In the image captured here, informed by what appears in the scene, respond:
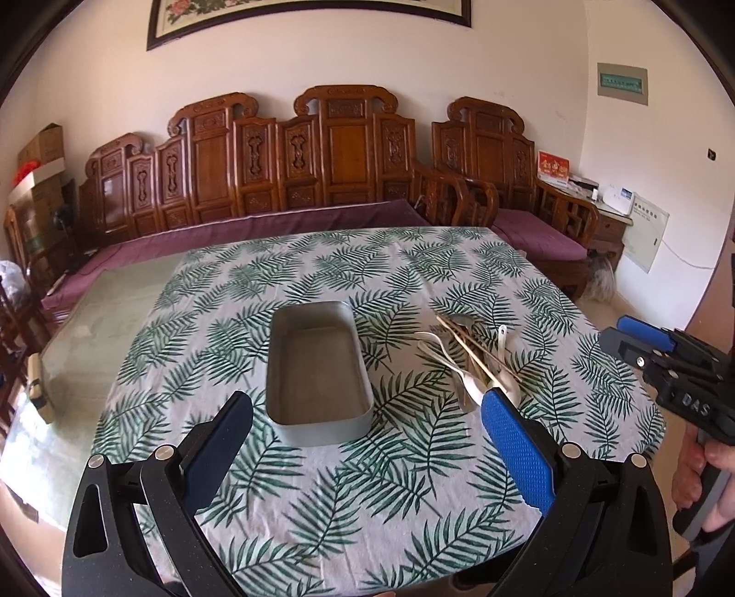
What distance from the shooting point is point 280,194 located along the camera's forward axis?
1257 millimetres

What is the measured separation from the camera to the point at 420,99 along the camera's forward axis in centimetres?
115.7

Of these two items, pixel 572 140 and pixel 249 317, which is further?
pixel 572 140

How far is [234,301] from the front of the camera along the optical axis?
1.709ft

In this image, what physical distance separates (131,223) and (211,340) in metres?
1.40

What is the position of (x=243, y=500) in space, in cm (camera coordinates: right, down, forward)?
(-13.5, 20.6, 23.8)

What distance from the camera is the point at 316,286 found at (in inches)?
22.16

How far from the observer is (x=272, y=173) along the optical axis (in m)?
1.21

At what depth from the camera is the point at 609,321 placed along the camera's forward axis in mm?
1218

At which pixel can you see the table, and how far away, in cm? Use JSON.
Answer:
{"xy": [321, 481], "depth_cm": 26.6}

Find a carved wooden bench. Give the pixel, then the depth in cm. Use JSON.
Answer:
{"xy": [285, 183], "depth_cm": 124.2}

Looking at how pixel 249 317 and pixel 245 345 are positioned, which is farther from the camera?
pixel 249 317

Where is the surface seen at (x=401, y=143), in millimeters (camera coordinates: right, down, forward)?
(173, -855, 1242)

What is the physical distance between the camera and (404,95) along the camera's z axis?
1139mm

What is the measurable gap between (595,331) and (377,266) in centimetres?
51.5

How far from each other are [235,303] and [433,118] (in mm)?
1385

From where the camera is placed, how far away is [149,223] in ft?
3.82

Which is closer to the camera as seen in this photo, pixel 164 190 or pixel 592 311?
pixel 164 190

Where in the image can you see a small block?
(36, 381)

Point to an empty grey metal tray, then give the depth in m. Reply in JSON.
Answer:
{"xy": [317, 372], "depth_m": 0.387}

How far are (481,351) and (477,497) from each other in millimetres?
231
